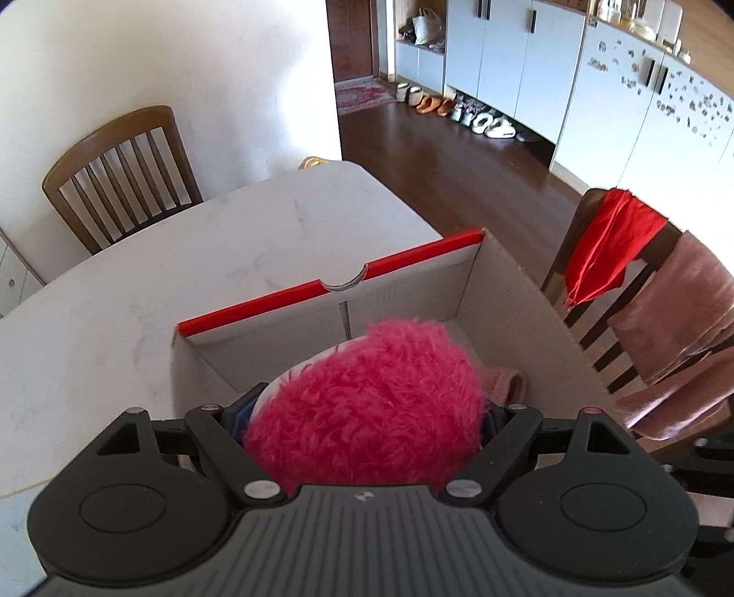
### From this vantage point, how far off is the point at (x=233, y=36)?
727 mm

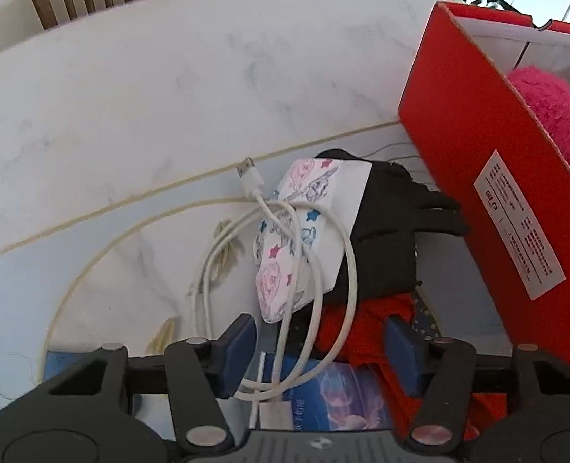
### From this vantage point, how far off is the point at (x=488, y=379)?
82 mm

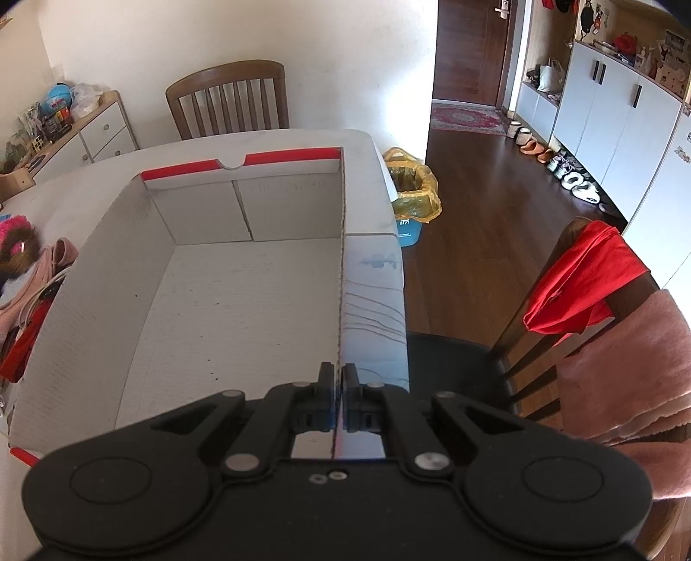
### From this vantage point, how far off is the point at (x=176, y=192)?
258 mm

